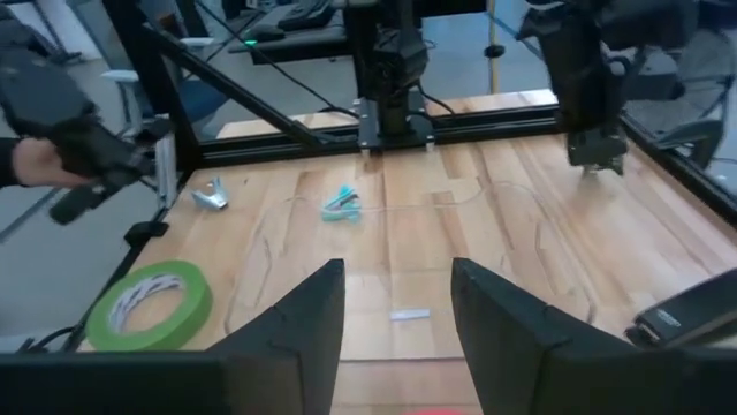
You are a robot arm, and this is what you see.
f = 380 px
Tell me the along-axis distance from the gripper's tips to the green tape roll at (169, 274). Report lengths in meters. approximately 0.284 metres
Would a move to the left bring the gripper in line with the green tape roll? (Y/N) Y
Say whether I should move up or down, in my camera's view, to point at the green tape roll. down
